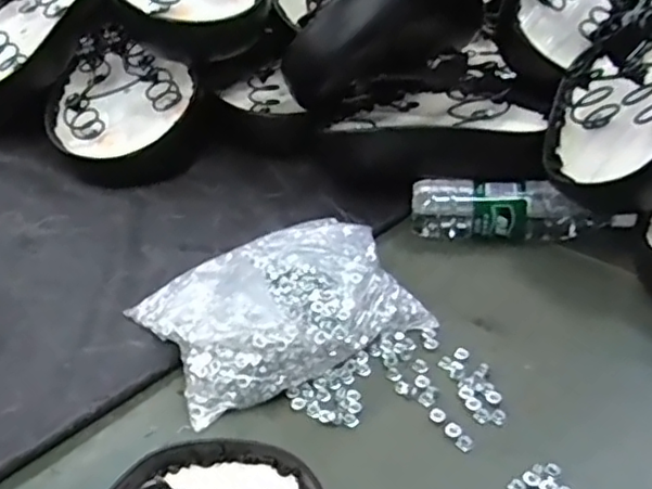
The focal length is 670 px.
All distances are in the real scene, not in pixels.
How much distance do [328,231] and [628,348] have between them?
297 mm

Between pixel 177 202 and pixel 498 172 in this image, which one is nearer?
pixel 498 172

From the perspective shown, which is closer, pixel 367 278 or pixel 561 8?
pixel 367 278

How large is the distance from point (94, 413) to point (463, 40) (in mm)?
677

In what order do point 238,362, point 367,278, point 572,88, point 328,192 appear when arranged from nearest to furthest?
point 238,362
point 367,278
point 572,88
point 328,192

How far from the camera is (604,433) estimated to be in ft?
1.789

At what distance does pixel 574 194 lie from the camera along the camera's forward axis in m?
0.679

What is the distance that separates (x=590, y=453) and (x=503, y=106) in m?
0.437

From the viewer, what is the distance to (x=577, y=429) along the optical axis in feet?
1.795

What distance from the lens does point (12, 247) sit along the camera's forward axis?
0.786 m

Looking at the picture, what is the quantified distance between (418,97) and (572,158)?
262 mm

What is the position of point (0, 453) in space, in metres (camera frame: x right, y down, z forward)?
(-0.270, 0.174, 0.532)

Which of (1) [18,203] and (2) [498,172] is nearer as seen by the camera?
(2) [498,172]

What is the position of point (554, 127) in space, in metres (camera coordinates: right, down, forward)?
(0.236, -0.122, 0.736)

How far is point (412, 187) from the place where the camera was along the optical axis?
78.4 centimetres

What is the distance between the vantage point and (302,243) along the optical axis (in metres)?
0.688

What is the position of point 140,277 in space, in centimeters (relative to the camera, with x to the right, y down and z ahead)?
(-20.1, 3.5, 71.0)

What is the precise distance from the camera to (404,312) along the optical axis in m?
0.654

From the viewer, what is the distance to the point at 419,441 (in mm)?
545

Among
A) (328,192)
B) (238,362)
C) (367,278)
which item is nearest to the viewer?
(238,362)

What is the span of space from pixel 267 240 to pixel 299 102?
0.742 ft

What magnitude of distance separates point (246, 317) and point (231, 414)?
8.6 centimetres

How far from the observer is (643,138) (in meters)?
0.642
